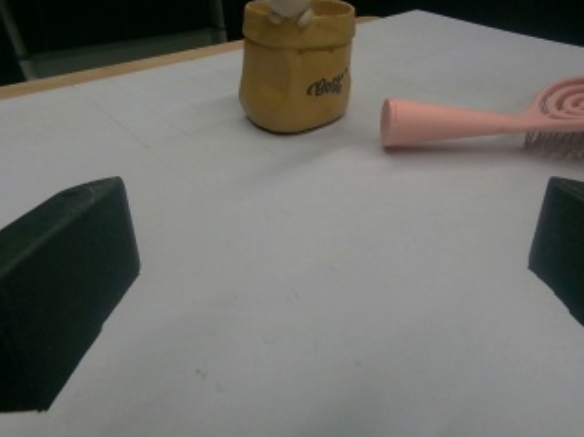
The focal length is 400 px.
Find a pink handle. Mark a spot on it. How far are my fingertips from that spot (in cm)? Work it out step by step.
Where the fingertips would meet: pixel (332, 199), depth ≈ 10.8 cm
Pink handle: pixel (417, 122), depth ≈ 25.6 cm
Forward = object depth − fingertip depth = 25.6 − 10.8 = 14.8 cm
Right of the fingertips ≈ 6.2 cm
Down from the fingertips ≈ -5.7 cm
Distance = √(forward² + right² + down²) = √(14.8² + 6.2² + (-5.7)²) = 17.0 cm
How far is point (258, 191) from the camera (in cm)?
23.3
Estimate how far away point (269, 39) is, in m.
0.25
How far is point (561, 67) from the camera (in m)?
0.43
